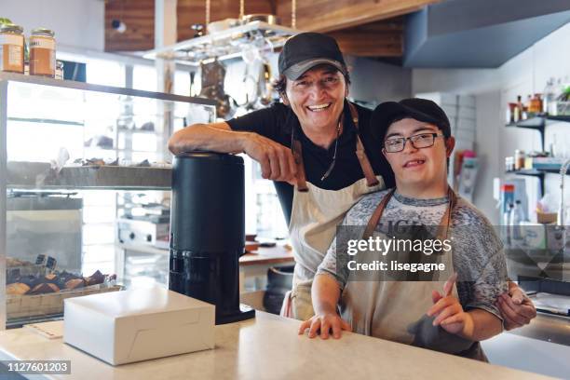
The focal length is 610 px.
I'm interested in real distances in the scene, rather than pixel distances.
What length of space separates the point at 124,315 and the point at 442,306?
2.51ft

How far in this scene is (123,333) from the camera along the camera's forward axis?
119cm

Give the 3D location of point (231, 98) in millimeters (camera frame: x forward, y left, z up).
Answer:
(4352, 381, 653)

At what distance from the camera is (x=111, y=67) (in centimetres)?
671

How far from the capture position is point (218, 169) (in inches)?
61.2

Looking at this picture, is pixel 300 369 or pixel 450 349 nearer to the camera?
pixel 300 369

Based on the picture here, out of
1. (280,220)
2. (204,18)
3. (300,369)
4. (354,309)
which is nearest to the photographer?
(300,369)

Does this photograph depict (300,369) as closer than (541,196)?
Yes

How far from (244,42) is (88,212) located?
2330 millimetres

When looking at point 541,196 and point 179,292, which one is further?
point 541,196

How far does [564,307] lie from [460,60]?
428cm

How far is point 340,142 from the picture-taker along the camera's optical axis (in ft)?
6.62

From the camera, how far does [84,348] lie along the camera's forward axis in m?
1.28

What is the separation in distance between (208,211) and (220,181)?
84 mm

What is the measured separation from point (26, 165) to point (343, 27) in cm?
412

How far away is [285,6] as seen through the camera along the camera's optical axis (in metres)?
5.82

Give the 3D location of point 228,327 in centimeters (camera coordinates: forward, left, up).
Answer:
(152, 14, -34)

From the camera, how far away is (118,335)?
119cm

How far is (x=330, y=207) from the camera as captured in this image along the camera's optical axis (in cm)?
197

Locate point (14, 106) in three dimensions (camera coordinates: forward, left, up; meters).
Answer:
(1.56, 0.69, 0.21)

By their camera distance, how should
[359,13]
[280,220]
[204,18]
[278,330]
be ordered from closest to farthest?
1. [278,330]
2. [359,13]
3. [204,18]
4. [280,220]

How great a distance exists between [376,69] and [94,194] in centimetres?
513

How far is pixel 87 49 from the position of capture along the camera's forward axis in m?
6.31
